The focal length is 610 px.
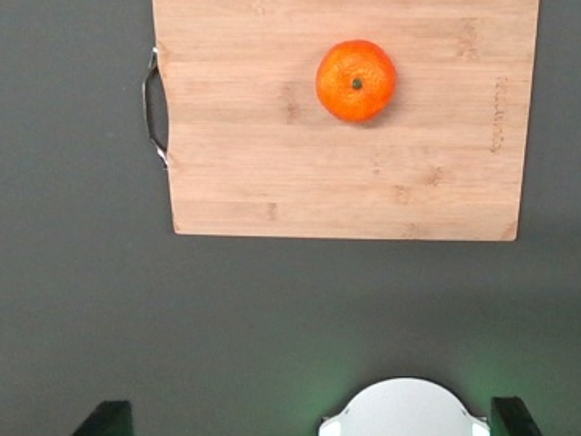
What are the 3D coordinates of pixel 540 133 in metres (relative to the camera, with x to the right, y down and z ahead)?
(0.229, -0.078, 0.537)

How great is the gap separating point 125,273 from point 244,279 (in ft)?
0.403

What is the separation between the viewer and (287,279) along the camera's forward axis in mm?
620

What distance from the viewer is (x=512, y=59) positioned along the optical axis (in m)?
0.507

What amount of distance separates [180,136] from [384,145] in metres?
0.188

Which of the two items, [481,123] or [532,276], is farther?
[532,276]

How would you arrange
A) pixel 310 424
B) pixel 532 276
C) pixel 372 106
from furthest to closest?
pixel 310 424 > pixel 532 276 > pixel 372 106

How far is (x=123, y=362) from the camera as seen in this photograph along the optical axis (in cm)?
67.9

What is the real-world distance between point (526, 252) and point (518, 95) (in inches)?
6.18

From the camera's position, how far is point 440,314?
2.003 feet

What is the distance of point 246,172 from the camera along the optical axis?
57.7 cm

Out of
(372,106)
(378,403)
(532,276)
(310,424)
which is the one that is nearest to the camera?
(372,106)

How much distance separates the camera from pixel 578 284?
0.580m

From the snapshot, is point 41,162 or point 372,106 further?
point 41,162

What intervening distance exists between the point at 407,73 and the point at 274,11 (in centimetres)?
12.5

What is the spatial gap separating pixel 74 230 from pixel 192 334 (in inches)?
6.27

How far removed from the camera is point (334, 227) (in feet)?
1.913

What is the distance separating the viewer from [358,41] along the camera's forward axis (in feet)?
1.632

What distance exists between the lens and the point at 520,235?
1.875 ft

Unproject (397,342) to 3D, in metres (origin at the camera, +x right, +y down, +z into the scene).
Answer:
(0.112, 0.129, 0.628)

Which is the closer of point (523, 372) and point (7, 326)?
point (523, 372)

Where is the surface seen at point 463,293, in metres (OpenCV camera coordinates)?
(0.174, 0.076, 0.600)

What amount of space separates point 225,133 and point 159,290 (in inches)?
7.33
